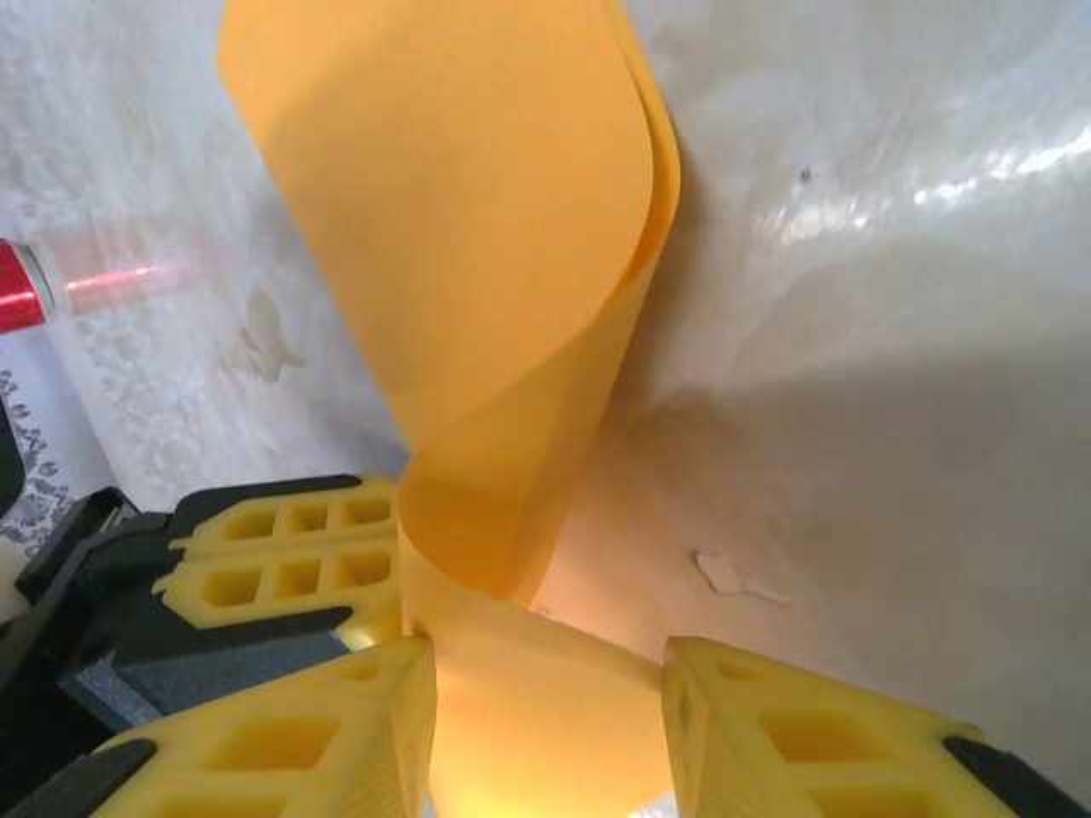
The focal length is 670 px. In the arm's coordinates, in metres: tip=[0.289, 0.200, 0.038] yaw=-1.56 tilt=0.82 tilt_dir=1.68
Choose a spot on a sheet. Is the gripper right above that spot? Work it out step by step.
Sheet: pixel (495, 339)
Going straight down, the gripper lands at: (556, 664)
Offset right in the picture ≈ -0.043 m
Offset up in the picture ≈ 0.028 m
Picture right, in the arm's axes = (cos(yaw), sin(yaw)) = (cos(-1.56), sin(-1.56)) = (0.011, -1.000)
Picture up, in the arm's axes = (-sin(yaw), cos(yaw)) = (1.000, 0.011)
Move = offset right * picture right + offset up * picture up = -0.043 * (0.011, -1.000) + 0.028 * (1.000, 0.011) = (0.028, 0.043) m
Goal = tip + move = (0.289, 0.200) + (0.028, 0.043) = (0.317, 0.243) m
Distance to move = sqrt(0.028^2 + 0.043^2) = 0.051 m
Lined up (within 0.02 m)? 0.051 >= 0.02, so no
